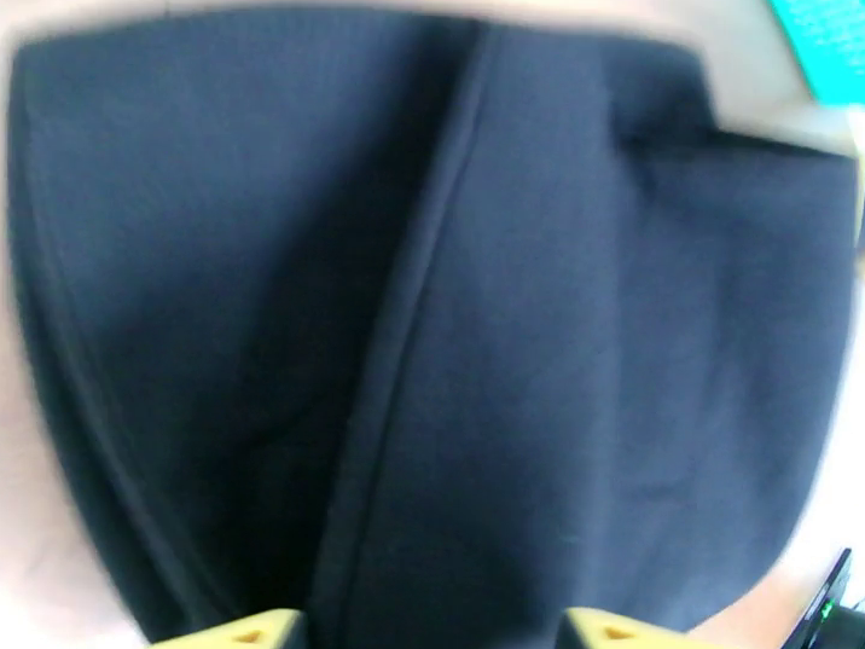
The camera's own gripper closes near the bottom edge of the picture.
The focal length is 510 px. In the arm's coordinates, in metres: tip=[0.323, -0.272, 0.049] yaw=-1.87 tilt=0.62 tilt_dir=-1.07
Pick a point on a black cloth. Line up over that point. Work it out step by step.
Black cloth: at (463, 336)
Where the gripper would land: (446, 620)
Gap right in the picture ≈ 0.005 m
Gap up in the picture ≈ 0.056 m
Picture right, in the arm's axes = (cos(yaw), sin(yaw)) = (cos(-1.87), sin(-1.87)) = (-0.295, -0.956)
Picture up, in the arm's axes = (-sin(yaw), cos(yaw)) = (0.956, -0.295)
Move = gap right * picture right + gap up * picture up = 0.005 * (-0.295, -0.956) + 0.056 * (0.956, -0.295) = (0.052, -0.021) m
Goal = tip + move = (0.323, -0.272) + (0.052, -0.021) = (0.375, -0.293) m
Length of the move = sqrt(0.052^2 + (-0.021)^2) = 0.056 m
Lined up before moving (within 0.02 m)? 0.056 >= 0.02, so no
